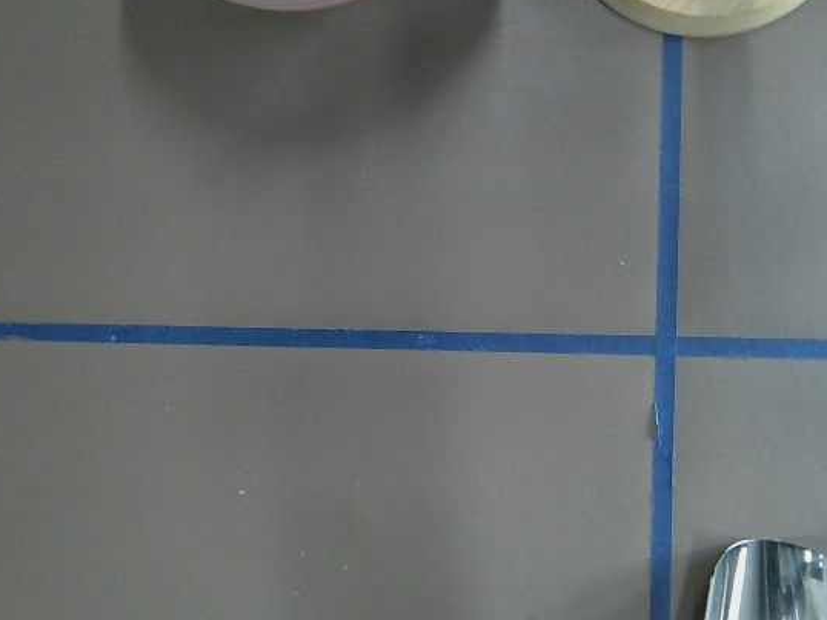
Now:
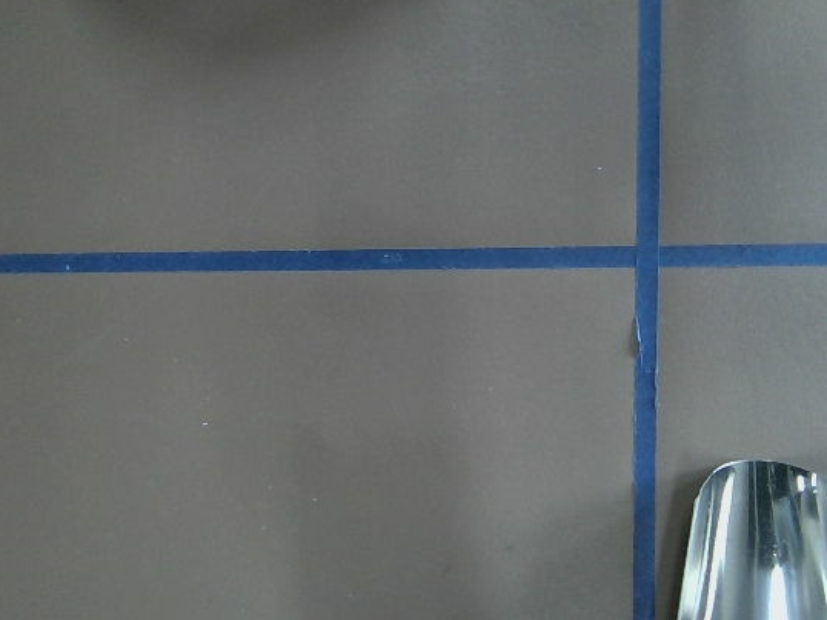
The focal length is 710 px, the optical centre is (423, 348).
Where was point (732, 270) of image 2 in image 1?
[744, 360]
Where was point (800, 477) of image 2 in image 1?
[807, 556]
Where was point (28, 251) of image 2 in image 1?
[76, 321]
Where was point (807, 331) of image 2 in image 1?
[813, 419]
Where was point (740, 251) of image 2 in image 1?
[751, 343]
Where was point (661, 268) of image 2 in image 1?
[678, 357]
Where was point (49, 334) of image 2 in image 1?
[93, 401]
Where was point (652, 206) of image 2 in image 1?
[671, 299]
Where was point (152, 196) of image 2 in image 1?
[199, 273]
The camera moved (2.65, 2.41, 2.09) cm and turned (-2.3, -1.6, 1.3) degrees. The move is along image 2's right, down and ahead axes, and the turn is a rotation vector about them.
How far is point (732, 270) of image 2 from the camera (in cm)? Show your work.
Match in image 1: (744, 360)
Lens distortion: small
Corrected for the turn = (744, 360) rotated by (2.3, 1.6, -1.3) degrees = (768, 324)
Parallax in y = 324 - 270 = 54 px
Pixels from centre = 324 - 348 = -24 px
Depth = (focal length * move down - pixels from centre * move ahead) / parallax = (710 * 2.41 - (-24) * 2.09) / 54 = (1711.1 - (-50.16)) / 54 = 1761.26 / 54 = 32.6 cm
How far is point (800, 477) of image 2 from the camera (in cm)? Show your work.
Match in image 1: (807, 556)
Lens distortion: small
Corrected for the turn = (807, 556) rotated by (2.3, 1.6, -1.3) degrees = (833, 519)
Parallax in y = 519 - 477 = 42 px
Pixels from centre = 519 - 348 = 171 px
Depth = (focal length * move down - pixels from centre * move ahead) / parallax = (710 * 2.41 - 171 * 2.09) / 42 = (1711.1 - 357.39) / 42 = 1353.71 / 42 = 32.2 cm
